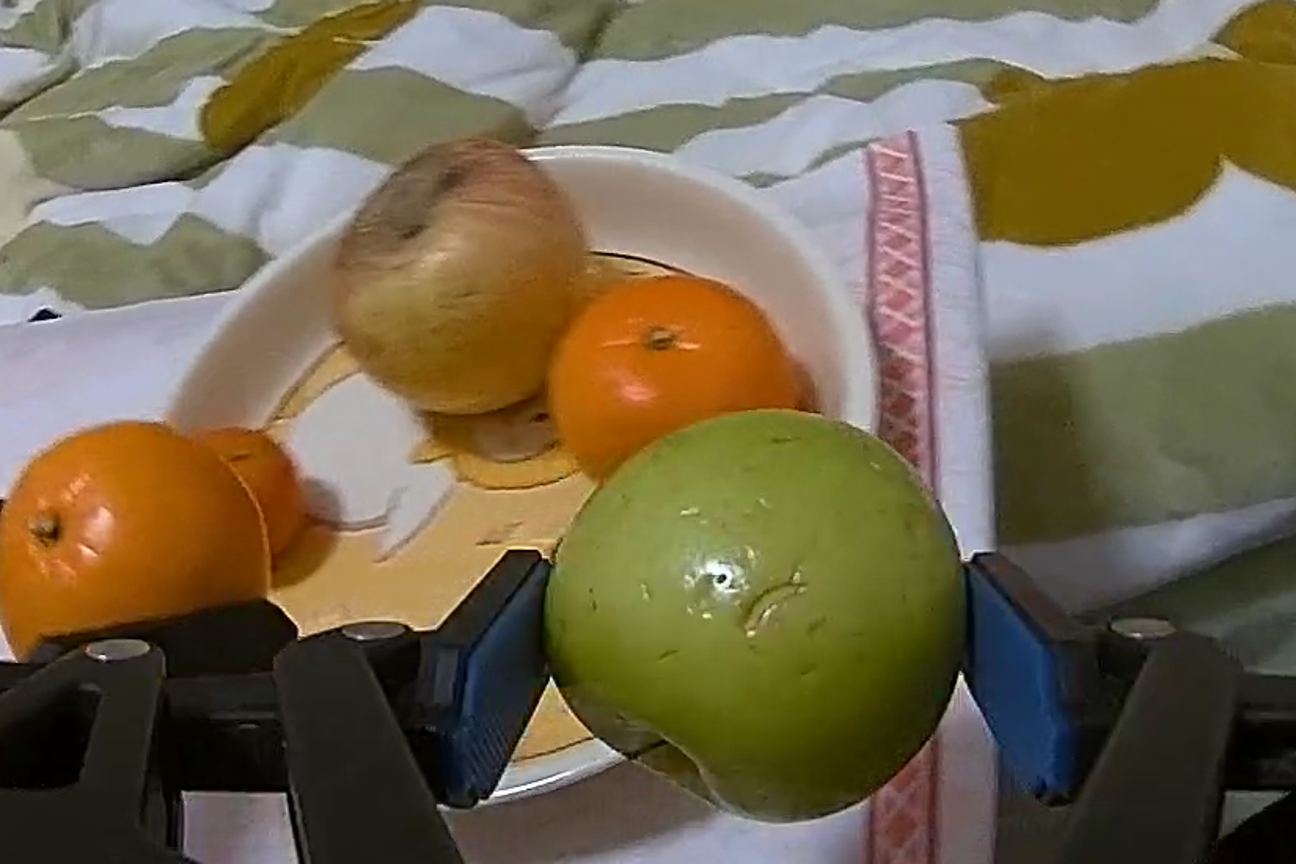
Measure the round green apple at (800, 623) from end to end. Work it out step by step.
Physical size ≈ 4.5 cm
Endpoints: (584, 506), (946, 702)
Size in the image = sqrt((946 - 584)^2 + (702 - 506)^2) = 412 px
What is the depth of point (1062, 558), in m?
0.441
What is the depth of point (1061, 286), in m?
0.452
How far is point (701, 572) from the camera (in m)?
0.116
